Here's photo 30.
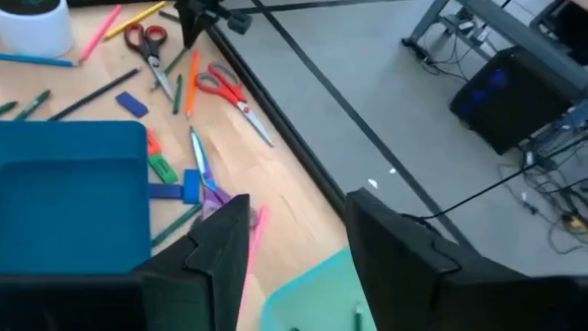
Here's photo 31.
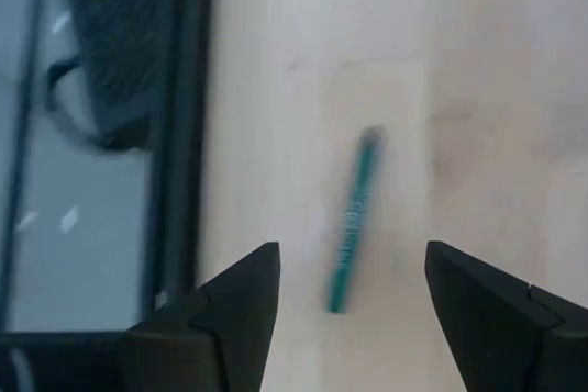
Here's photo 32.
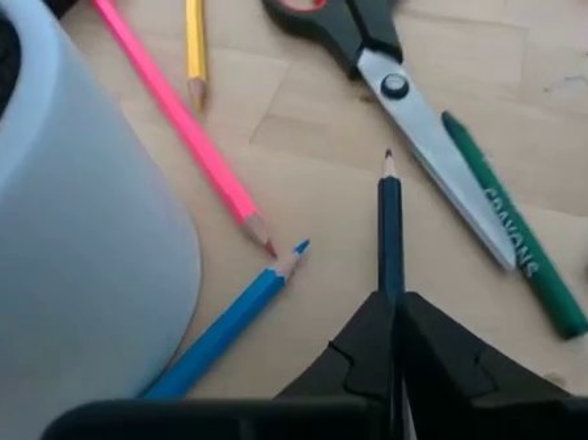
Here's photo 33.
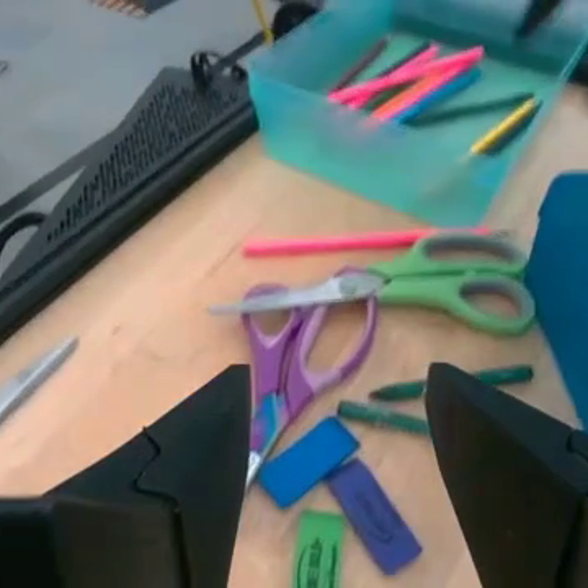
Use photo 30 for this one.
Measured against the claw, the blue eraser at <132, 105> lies left.
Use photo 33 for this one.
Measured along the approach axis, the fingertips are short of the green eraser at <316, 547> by 76 mm.
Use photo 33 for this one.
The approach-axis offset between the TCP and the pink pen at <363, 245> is 232 mm.
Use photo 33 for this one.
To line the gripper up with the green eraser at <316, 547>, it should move 1 mm to the left and 119 mm down.
